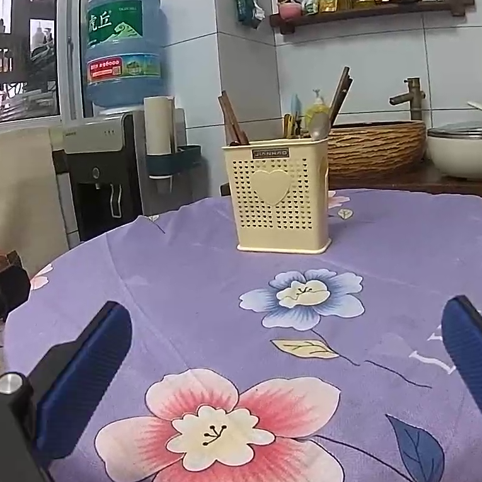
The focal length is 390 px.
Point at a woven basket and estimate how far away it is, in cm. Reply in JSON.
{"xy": [356, 147], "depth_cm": 100.7}
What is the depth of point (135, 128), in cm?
104.1
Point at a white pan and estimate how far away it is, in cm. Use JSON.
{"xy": [462, 150], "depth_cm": 86.1}
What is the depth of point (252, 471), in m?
0.178
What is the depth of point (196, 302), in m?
0.407
